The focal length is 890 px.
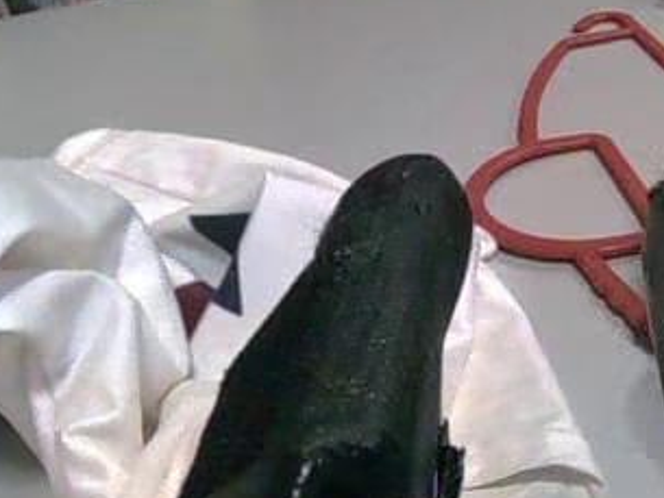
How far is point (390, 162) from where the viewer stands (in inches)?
4.07

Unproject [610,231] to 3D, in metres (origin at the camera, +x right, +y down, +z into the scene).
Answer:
(0.091, -0.005, 0.280)

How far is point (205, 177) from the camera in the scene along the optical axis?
359 millimetres

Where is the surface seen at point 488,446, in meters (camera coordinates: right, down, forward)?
(0.038, 0.047, 0.215)

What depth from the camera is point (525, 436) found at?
0.702 ft

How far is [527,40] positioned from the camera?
450mm

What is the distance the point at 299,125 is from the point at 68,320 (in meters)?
0.223

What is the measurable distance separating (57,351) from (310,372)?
15.9cm

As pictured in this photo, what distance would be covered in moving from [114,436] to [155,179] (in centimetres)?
17.2

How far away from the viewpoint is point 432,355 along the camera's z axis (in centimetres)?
7.5

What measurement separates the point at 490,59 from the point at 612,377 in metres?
0.250

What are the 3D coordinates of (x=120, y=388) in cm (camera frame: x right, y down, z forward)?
(-4.7, 3.1, 21.6)

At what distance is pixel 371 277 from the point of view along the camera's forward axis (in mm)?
74

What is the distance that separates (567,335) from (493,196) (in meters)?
0.089

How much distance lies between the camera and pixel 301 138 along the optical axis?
0.406 metres

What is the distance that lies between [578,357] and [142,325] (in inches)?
4.36

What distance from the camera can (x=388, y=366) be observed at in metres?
0.066

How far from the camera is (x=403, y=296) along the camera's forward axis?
73mm
